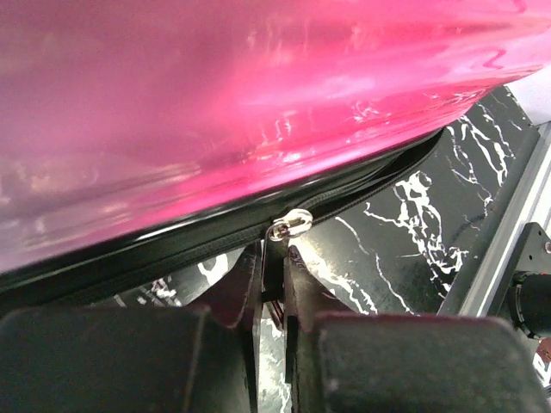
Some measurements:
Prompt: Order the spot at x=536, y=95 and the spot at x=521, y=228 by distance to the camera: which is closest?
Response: spot at x=521, y=228

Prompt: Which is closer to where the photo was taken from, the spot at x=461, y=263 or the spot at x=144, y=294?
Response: spot at x=144, y=294

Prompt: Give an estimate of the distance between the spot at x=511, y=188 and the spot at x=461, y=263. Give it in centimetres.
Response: 15.3

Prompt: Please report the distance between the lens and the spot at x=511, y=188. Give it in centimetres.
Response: 41.4

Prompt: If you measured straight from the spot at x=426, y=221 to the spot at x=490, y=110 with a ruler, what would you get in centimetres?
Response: 20.2

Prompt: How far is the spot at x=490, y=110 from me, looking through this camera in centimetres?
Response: 41.6

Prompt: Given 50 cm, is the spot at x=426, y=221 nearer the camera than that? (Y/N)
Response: Y

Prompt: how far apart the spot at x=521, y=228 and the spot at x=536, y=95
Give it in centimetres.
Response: 23.4

